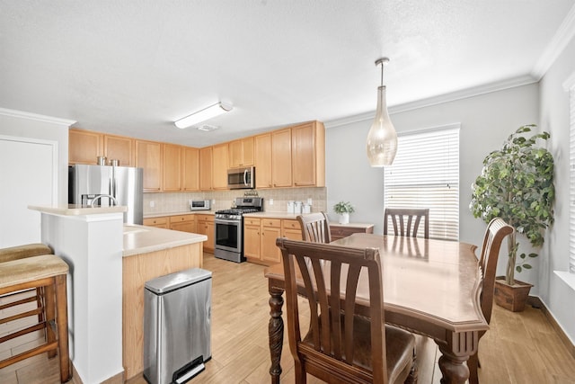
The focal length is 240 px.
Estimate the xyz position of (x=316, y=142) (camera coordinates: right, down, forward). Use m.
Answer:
(0.48, -0.81, 3.85)

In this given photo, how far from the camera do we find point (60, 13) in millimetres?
1512

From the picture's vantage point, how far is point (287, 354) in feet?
5.96

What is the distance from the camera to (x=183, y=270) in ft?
5.88

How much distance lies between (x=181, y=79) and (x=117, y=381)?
2.49 meters

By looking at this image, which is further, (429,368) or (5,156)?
(5,156)

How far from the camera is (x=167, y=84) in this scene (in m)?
2.49

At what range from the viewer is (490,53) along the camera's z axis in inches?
80.0

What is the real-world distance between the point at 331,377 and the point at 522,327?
87.2 inches

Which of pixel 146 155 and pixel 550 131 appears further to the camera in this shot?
pixel 146 155

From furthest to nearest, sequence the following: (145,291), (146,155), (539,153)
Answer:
(146,155)
(539,153)
(145,291)

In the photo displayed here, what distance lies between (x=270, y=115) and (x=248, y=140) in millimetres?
1342

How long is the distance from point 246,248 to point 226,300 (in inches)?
62.2

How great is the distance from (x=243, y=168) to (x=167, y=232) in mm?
2805

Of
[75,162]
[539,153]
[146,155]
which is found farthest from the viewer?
[146,155]

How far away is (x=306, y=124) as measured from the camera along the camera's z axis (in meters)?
3.92

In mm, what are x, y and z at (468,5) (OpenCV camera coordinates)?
(1152, -1184, 1498)

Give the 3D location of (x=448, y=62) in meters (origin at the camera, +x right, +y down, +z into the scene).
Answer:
(1.47, -1.18, 2.15)

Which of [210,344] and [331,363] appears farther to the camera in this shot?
[210,344]

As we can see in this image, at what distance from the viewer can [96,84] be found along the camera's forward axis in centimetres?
245

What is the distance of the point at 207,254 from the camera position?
504 centimetres

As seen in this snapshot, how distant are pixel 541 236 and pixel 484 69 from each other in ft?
5.64

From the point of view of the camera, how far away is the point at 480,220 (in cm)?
281
